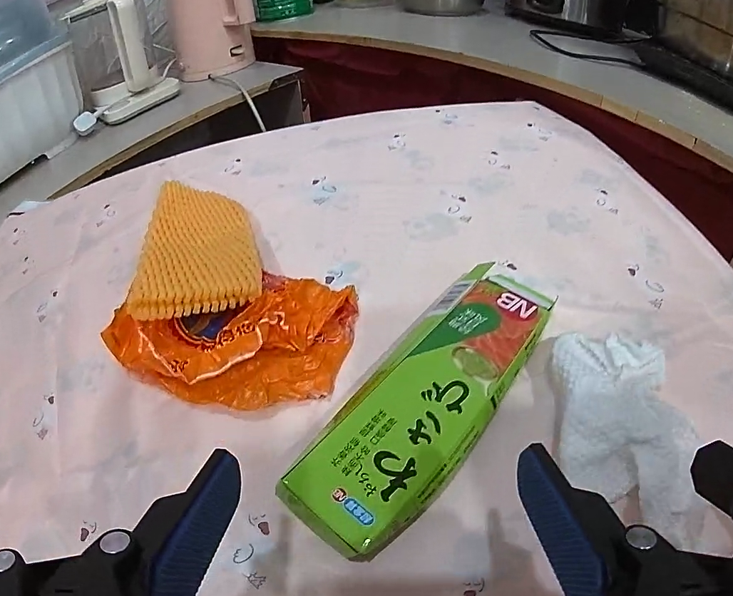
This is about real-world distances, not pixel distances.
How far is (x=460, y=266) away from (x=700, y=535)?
0.20 metres

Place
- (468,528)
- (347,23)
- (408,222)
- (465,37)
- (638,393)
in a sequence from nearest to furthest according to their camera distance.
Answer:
1. (468,528)
2. (638,393)
3. (408,222)
4. (465,37)
5. (347,23)

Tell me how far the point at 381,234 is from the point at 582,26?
26.93 inches

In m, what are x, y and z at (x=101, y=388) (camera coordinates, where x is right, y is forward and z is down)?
(-0.155, 0.218, 0.049)

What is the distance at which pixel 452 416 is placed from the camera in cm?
17.1

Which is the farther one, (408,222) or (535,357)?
(408,222)

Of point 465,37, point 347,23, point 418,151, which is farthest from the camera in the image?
point 347,23

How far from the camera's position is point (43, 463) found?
185mm

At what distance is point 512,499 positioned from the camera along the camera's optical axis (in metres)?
0.16

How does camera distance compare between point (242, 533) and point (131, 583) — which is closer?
point (131, 583)

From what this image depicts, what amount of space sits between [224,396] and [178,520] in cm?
12.2

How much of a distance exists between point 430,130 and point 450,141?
0.097 feet

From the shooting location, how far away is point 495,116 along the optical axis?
40.9cm

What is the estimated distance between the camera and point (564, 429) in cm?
17.0

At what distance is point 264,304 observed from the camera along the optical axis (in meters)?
0.21

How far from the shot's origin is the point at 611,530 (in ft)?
0.23

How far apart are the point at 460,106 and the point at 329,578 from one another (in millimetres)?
438

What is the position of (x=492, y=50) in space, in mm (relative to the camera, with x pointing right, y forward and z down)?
(166, 510, -337)

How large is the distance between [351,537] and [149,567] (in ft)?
0.29

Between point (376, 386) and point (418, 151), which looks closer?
point (376, 386)

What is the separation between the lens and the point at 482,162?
347 mm

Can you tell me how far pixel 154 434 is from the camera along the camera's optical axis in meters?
0.20

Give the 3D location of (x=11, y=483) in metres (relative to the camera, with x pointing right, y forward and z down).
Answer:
(-0.208, 0.175, 0.101)
